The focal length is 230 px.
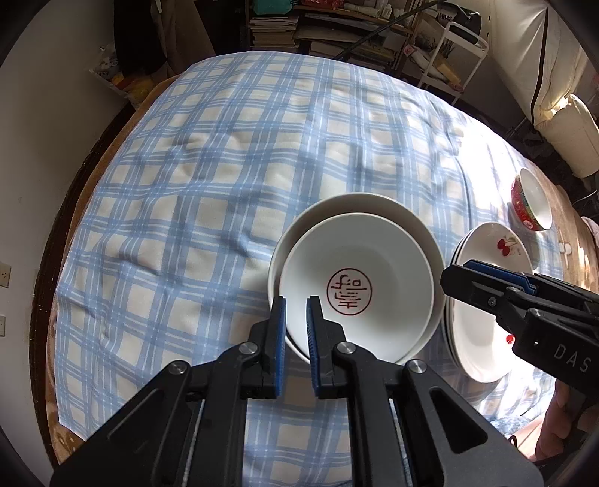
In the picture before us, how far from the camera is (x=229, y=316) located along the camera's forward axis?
0.185m

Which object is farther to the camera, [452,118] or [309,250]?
[452,118]

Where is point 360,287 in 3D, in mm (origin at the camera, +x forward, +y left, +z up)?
(168, -48, -33)

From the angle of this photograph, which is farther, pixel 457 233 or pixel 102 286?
pixel 457 233

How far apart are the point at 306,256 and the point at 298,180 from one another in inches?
4.00

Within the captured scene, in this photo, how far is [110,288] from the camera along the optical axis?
185mm

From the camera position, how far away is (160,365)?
0.160 metres

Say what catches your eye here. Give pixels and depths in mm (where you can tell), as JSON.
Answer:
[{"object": "table", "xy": [210, 157], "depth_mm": 236}, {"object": "inner bowl", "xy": [374, 258], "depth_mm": 168}, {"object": "red-patterned bowl", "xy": [528, 202]}, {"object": "outer bowl", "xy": [356, 202], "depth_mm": 165}, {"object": "white cart", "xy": [456, 56]}]

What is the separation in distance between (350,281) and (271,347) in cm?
10.0

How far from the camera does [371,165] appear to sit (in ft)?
0.795

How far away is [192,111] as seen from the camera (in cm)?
27.3

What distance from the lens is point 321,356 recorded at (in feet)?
0.247

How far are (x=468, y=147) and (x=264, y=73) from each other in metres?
0.366

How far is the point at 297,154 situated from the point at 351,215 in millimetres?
114

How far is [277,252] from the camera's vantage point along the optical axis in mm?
152

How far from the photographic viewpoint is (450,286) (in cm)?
11.7

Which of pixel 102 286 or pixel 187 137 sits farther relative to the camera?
pixel 187 137

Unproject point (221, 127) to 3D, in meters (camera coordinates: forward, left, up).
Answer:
(0.254, 0.094, 0.147)
